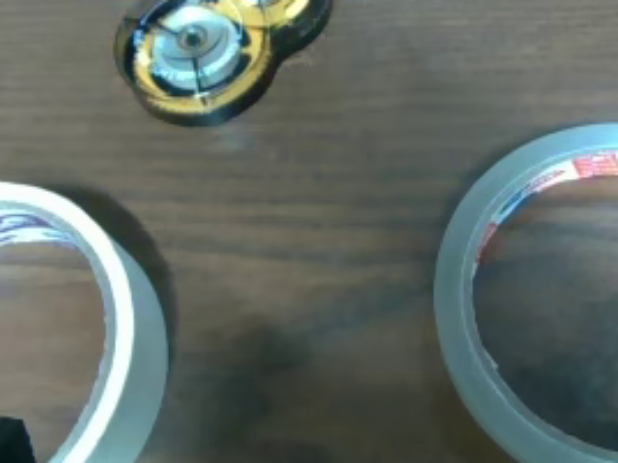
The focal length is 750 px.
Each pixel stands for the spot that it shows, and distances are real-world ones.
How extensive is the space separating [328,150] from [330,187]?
0.012 meters

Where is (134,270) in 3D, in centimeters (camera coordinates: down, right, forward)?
(1.0, -4.4, 19.8)

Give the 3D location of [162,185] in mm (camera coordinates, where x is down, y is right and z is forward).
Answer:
(-14, -42, 221)

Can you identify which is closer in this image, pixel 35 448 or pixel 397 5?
pixel 35 448

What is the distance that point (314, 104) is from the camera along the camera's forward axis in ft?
0.733

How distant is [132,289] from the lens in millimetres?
187

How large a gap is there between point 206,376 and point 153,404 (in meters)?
0.015

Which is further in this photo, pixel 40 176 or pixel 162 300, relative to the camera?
pixel 40 176

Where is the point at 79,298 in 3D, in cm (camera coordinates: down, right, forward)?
(1.8, -6.2, 21.2)

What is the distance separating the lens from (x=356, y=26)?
9.12 inches

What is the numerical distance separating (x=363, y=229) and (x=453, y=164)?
0.031 m

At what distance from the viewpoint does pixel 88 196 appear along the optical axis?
224 mm

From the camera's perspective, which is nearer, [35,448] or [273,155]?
[35,448]

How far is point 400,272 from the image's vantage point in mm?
199

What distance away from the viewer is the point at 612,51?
213mm

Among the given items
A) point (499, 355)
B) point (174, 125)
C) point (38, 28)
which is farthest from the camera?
point (38, 28)

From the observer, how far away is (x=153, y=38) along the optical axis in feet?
0.753

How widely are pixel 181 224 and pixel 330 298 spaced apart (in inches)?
1.92

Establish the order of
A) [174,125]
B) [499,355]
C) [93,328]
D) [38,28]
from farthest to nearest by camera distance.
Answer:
[38,28] → [174,125] → [93,328] → [499,355]

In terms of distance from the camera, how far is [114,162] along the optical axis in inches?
8.94

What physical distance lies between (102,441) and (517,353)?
0.328ft

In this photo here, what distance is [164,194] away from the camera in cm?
22.0

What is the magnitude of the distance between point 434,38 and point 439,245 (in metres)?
0.068
